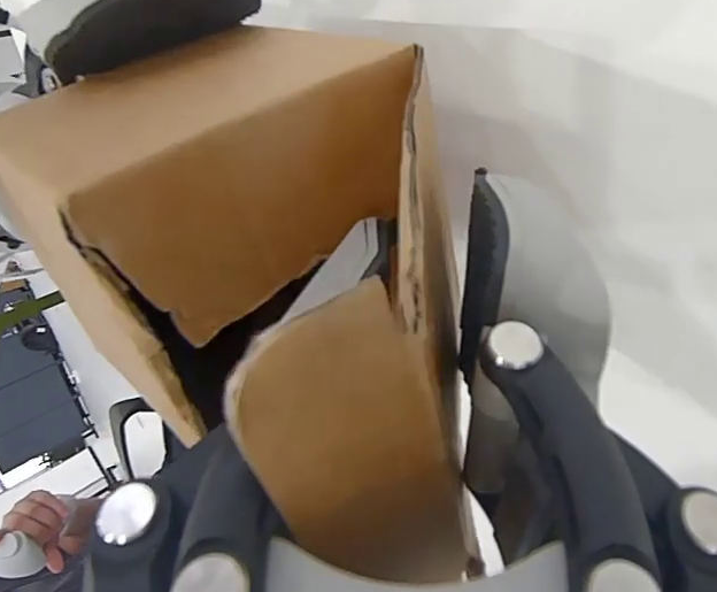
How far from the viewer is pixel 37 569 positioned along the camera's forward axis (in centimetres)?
83.3

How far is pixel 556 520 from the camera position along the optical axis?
0.07m

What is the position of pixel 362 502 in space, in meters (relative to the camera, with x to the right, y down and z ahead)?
(0.000, 0.028, 0.081)

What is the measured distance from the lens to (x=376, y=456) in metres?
0.08

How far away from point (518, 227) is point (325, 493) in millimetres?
52

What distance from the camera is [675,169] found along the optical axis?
0.12m

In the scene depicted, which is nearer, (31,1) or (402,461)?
(402,461)

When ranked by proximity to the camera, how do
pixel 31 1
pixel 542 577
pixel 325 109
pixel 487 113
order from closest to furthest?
pixel 542 577
pixel 325 109
pixel 487 113
pixel 31 1

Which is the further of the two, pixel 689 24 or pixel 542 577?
pixel 689 24

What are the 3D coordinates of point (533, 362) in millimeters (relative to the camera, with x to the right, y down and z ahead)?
(25, 10, 81)

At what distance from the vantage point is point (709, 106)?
10.3cm

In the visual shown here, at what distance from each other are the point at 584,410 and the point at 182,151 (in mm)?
85

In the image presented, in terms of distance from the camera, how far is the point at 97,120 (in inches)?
4.95

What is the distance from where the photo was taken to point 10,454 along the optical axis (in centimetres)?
502.0

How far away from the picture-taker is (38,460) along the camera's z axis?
5173 mm

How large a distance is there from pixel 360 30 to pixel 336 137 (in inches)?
3.07

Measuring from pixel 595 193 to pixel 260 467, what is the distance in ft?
0.36

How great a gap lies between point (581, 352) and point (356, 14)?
0.14m

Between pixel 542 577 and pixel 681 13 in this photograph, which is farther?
pixel 681 13

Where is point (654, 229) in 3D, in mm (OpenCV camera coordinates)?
(74, -16, 128)

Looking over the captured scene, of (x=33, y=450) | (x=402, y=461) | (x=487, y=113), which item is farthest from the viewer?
(x=33, y=450)

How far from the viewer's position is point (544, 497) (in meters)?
0.07

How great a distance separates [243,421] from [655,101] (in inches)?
4.25
